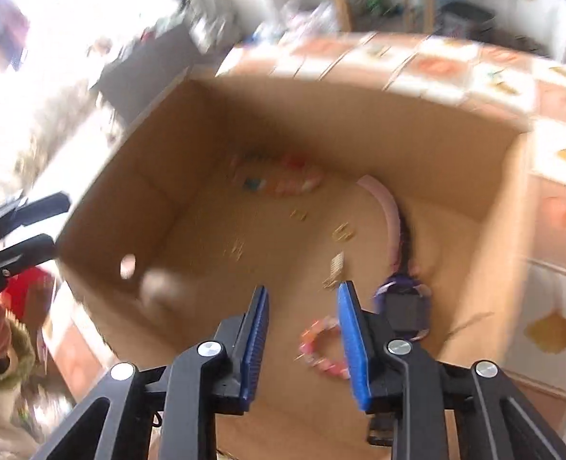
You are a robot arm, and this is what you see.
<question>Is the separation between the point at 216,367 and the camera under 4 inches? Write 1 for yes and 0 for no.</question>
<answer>1</answer>
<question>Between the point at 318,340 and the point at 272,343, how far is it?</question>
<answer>Estimated: 1.4 inches.</answer>
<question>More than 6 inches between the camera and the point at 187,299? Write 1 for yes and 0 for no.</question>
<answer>1</answer>
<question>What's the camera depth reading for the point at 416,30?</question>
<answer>44.9 inches or so.</answer>
